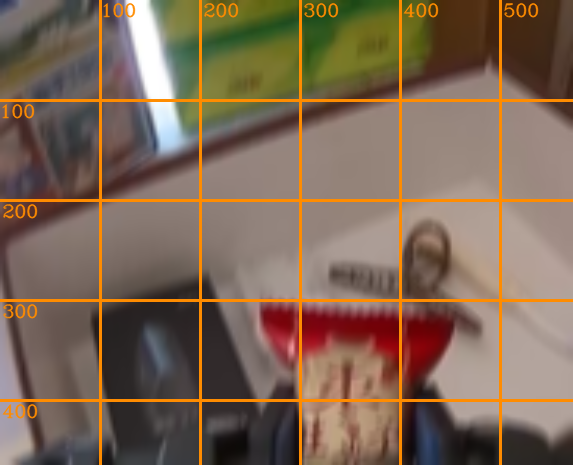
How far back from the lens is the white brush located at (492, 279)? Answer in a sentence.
It's about 40.8 cm away.
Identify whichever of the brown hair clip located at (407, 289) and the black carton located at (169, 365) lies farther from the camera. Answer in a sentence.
That's the brown hair clip.
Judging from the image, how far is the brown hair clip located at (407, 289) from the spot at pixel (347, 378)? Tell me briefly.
Somewhere around 28.1 cm.
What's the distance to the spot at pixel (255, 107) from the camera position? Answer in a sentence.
The camera is 59.8 cm from the spot at pixel (255, 107).
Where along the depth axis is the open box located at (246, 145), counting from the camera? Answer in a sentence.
That's 38.3 cm.
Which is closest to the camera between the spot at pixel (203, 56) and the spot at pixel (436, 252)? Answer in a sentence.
The spot at pixel (436, 252) is nearer.
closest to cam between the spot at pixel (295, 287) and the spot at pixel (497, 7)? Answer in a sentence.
The spot at pixel (295, 287) is closer to the camera.
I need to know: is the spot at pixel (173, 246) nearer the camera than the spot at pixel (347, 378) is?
no
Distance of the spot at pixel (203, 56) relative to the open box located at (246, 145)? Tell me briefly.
Estimated: 20.4 cm.
